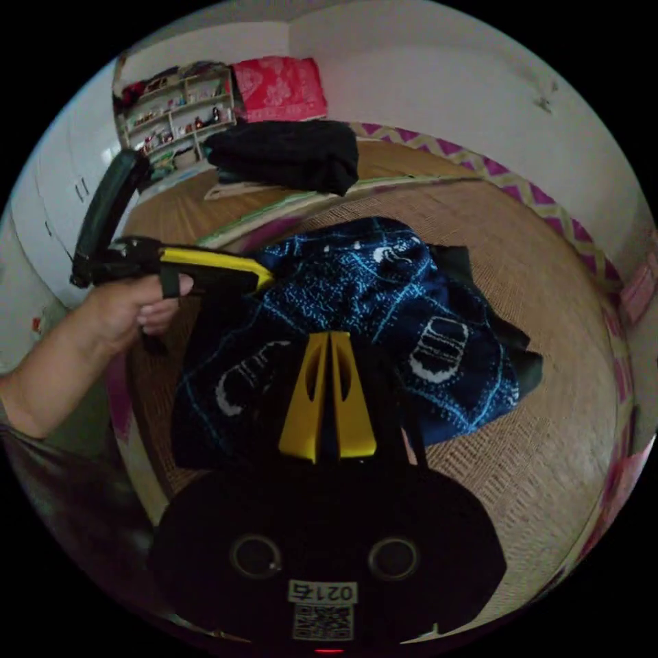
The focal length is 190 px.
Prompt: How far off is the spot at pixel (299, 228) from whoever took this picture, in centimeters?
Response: 33.4

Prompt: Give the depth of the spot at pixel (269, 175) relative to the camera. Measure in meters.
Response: 0.388

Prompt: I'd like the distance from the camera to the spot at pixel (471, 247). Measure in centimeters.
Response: 33.5

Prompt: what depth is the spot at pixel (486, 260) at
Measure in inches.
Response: 12.5

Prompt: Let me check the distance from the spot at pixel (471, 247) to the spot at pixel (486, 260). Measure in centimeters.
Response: 4.3

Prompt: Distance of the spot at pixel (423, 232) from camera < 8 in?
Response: No

